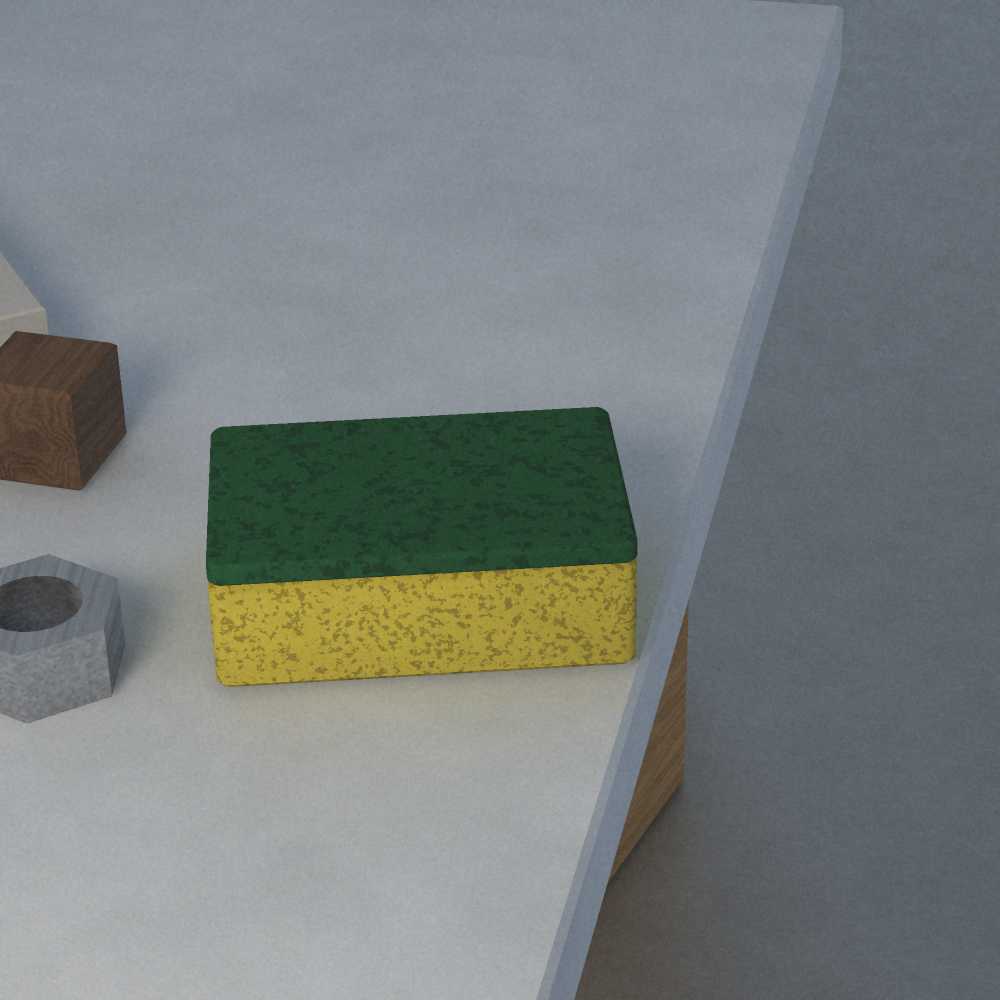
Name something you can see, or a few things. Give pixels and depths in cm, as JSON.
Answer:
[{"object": "sponge", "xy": [419, 547], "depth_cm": 60.7}, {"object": "cube", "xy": [58, 409], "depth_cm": 68.8}]

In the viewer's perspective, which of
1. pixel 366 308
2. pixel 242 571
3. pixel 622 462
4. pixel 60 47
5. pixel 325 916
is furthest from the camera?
pixel 60 47

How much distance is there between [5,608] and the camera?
0.630m

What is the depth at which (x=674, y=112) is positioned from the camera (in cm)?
91.9

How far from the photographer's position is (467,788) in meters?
0.587

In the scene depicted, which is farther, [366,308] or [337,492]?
[366,308]

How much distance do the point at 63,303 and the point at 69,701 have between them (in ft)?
0.716

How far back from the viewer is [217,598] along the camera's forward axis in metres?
0.606

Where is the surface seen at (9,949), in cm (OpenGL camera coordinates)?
(-10.6, -9.7, -54.3)

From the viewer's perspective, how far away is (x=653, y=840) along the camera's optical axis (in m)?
1.965

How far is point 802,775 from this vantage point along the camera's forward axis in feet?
6.664

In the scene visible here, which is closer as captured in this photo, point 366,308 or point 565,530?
point 565,530

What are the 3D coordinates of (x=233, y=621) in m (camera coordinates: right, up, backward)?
(-0.065, -0.029, -0.610)

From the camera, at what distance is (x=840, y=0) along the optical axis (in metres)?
3.487

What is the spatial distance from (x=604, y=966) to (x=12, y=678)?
1290mm

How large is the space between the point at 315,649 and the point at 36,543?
0.345 ft

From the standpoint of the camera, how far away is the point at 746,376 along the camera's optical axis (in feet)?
2.594

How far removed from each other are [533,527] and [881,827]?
141.3cm
